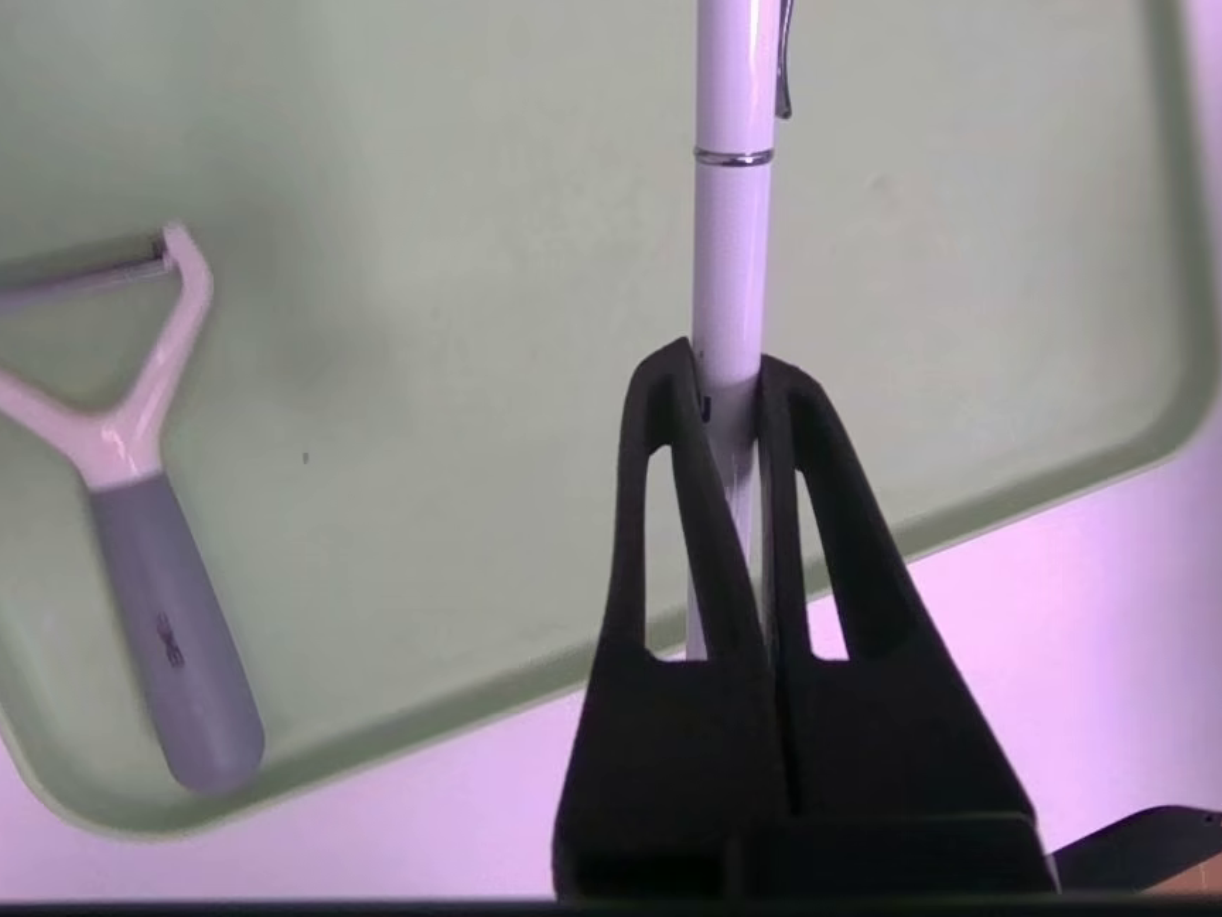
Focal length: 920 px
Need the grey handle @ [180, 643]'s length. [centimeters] 8.2 cm
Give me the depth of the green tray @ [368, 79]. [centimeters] 23.5 cm
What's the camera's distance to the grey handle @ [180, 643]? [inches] 8.8 in
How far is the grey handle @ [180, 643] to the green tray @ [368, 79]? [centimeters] 15.0 cm
